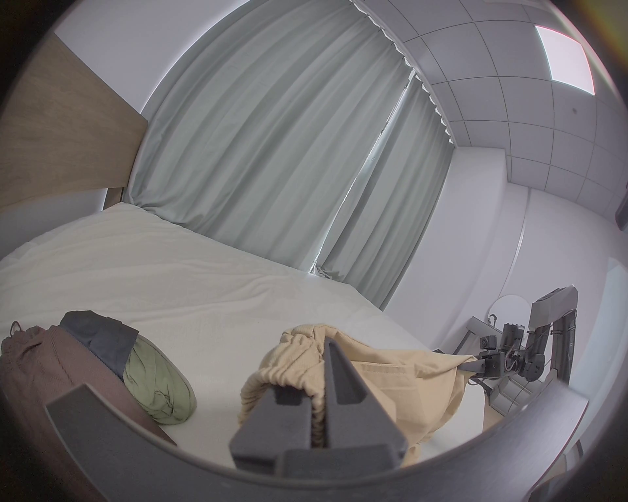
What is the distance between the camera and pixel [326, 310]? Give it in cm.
roughly 84.3 centimetres
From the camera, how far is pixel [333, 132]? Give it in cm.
roughly 108.4 centimetres
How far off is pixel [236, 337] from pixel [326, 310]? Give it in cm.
roughly 53.7 centimetres
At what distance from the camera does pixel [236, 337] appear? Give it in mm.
roughly 384 millimetres
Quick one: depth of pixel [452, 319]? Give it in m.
roughly 1.642 metres
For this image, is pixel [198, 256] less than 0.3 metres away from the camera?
no
